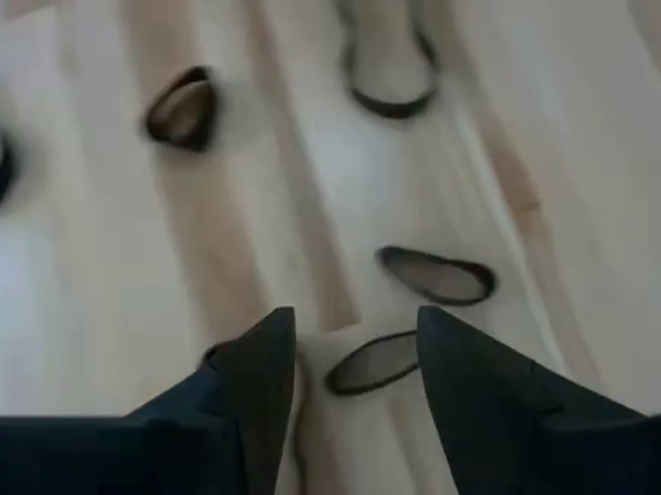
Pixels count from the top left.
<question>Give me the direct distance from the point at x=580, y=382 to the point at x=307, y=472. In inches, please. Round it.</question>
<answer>approximately 5in</answer>
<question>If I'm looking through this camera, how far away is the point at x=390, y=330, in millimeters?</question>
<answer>approximately 224mm</answer>
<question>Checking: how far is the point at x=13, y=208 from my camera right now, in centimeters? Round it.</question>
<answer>approximately 26cm</answer>
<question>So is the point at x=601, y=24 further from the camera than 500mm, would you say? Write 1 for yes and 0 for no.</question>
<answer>0</answer>
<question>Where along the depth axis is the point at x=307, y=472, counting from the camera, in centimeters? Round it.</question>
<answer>approximately 22cm</answer>
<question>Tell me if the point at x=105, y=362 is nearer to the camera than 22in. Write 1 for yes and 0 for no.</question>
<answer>1</answer>
